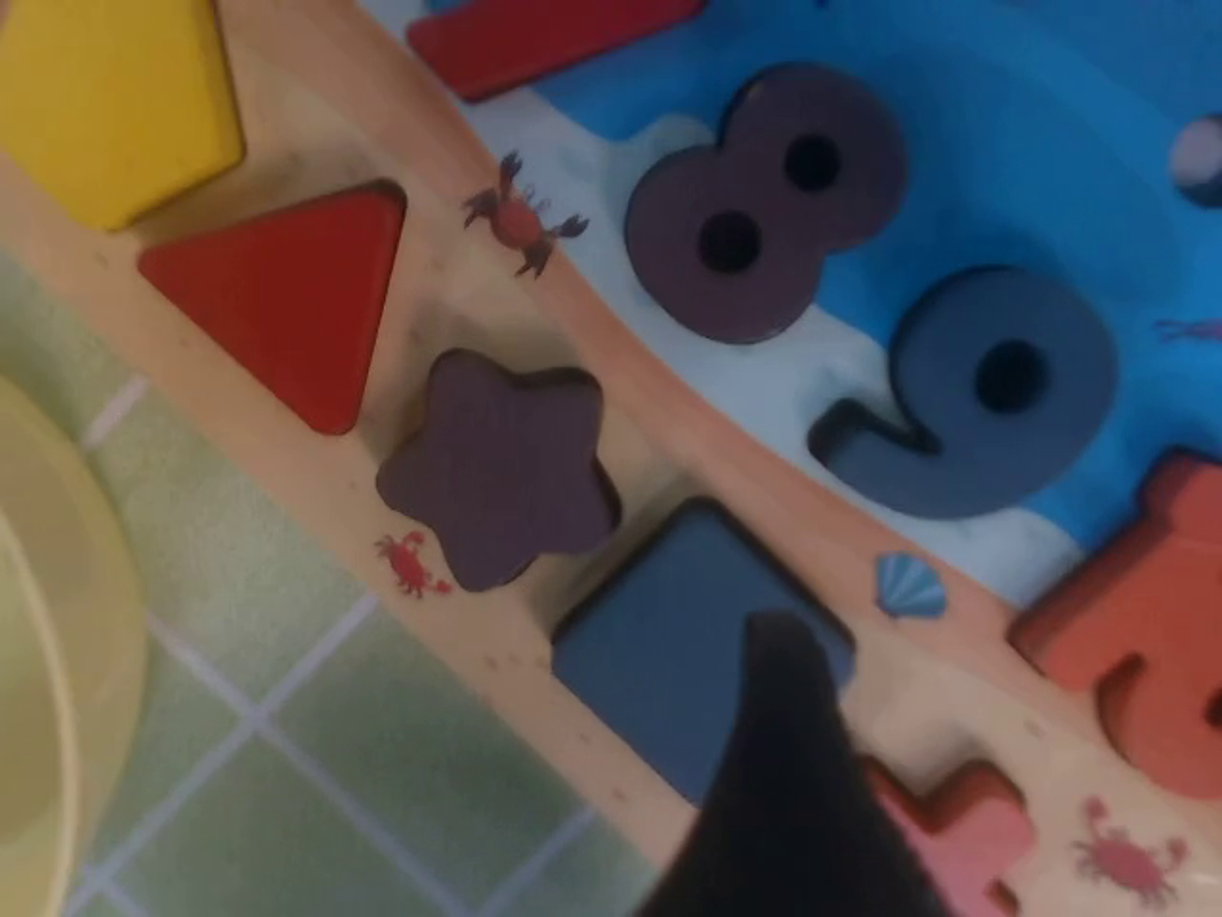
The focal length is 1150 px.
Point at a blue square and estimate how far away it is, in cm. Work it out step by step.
Pixel: (669, 631)
Opposite edges: (621, 735), (786, 570)
Size in pixels = √((786 − 621)² + (735 − 570)²) = 233 px
Real size ≈ 3.6 cm
Distance from the camera = focal length × real size / size in pixels = 1150 × 3.6 / 233 = 17.8 cm
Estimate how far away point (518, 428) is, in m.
0.169
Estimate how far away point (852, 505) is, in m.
0.172
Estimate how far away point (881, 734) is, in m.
0.176
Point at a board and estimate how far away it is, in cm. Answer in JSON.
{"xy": [1070, 113], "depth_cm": 16.3}
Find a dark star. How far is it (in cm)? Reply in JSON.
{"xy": [497, 470], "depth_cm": 17.1}
